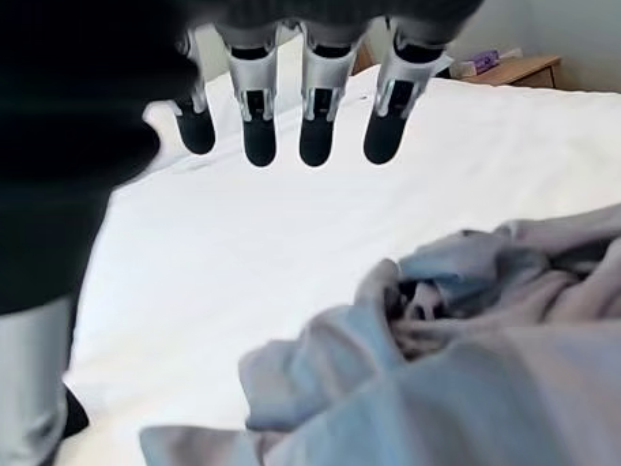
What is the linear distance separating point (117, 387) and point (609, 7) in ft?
5.091

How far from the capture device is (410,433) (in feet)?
0.528

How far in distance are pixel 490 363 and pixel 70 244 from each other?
16.1 centimetres

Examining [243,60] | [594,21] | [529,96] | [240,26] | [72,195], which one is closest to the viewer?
[72,195]

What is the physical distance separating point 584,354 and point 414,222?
0.259 metres

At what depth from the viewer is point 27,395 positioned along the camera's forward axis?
0.072 metres

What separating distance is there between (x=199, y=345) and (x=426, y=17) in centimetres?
32.7

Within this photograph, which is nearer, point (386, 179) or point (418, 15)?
point (418, 15)

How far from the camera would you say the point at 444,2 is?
82 mm

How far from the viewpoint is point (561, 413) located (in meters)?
0.159

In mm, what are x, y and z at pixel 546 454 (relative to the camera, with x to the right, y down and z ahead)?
(76, 72, 153)

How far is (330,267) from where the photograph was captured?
1.327ft

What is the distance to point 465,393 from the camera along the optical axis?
0.557ft

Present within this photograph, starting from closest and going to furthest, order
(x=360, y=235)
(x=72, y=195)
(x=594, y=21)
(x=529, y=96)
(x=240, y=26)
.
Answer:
1. (x=72, y=195)
2. (x=240, y=26)
3. (x=360, y=235)
4. (x=529, y=96)
5. (x=594, y=21)

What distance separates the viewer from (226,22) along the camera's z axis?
3.29 inches

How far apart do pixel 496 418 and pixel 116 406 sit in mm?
274

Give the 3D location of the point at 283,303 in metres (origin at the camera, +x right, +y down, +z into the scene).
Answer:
(-0.024, 0.061, 0.376)

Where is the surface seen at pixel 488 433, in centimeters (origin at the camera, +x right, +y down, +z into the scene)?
(6.1, 7.0, 16.0)

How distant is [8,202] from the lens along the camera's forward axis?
51mm

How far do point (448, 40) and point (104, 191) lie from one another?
0.299 feet

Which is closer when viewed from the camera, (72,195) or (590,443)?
(72,195)

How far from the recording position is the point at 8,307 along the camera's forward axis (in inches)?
2.40

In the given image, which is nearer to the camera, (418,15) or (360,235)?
(418,15)
